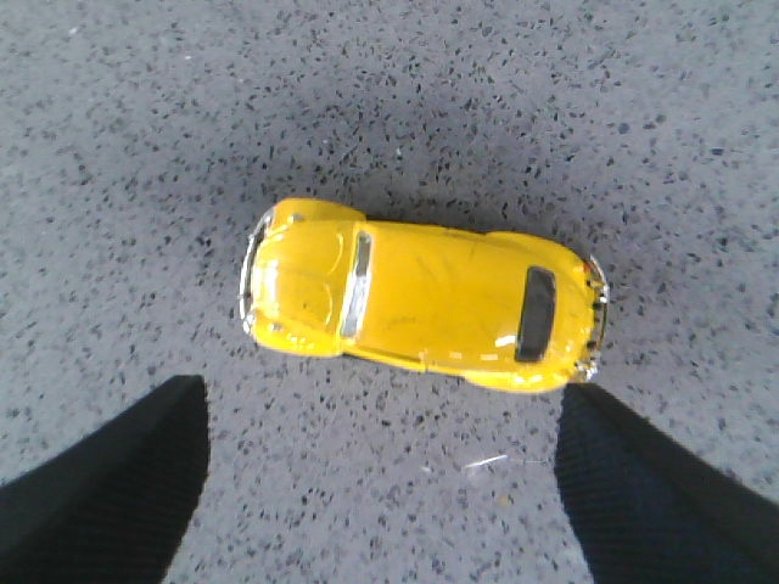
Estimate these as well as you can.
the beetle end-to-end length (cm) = 12
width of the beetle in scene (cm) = 4
